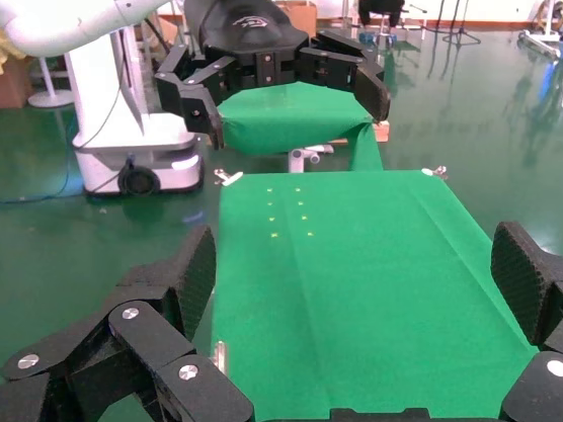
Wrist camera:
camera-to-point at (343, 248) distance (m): 0.9
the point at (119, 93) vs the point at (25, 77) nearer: point at (119, 93)
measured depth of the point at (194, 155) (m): 2.4
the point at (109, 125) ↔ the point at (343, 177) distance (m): 1.5
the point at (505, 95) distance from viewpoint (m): 3.4
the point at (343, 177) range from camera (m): 1.2
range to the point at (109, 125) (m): 2.2
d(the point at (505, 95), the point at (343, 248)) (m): 3.2
